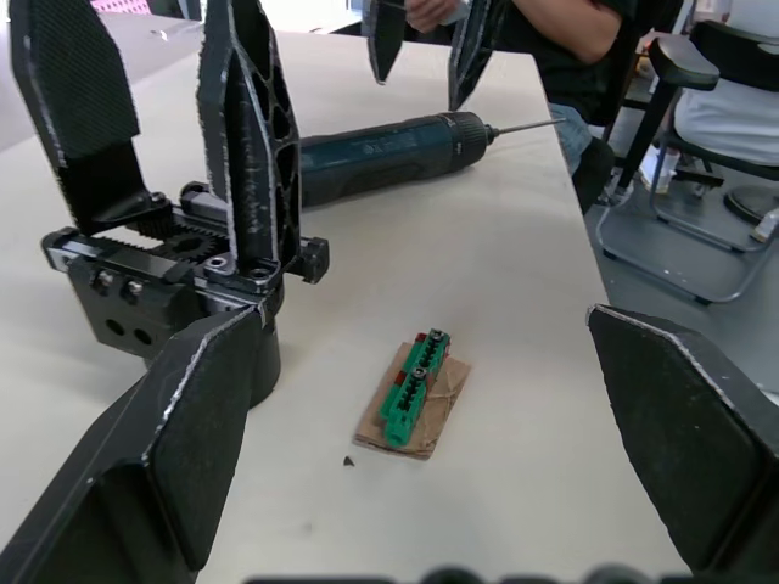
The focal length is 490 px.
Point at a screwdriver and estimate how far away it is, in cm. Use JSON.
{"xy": [349, 163], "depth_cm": 28.3}
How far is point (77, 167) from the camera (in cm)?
14.0
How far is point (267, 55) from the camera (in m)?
0.118
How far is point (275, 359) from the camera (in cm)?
18.3
